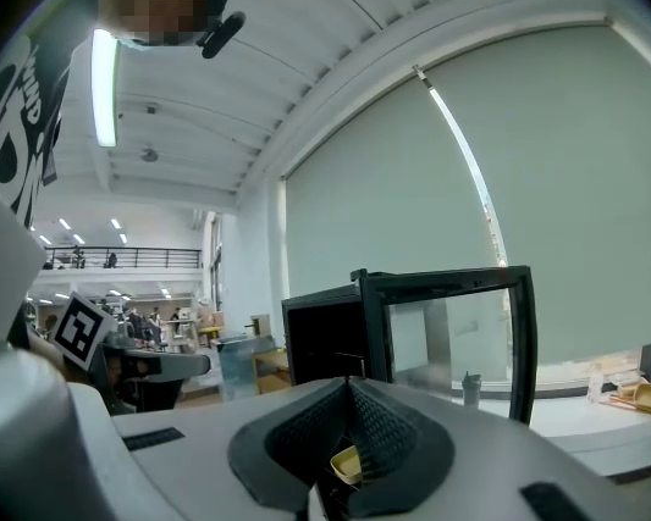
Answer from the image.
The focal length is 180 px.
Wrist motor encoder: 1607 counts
- i need the depth for the point at pixel <324, 333>
Use centimetres. A rough figure will do. Spell it out.
- Fifty-eight centimetres.
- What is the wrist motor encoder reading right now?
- 1607 counts
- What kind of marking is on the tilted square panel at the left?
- A black-and-white blocky square marker
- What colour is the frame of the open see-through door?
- Black
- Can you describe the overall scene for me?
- The view looks across a bright, high-ceilinged indoor space with large covered windows and an upper level behind a railing. In front, dark gripper fingers point toward a black box-like unit with its framed, see-through door standing open. People and work tables can be seen in the background on the left.
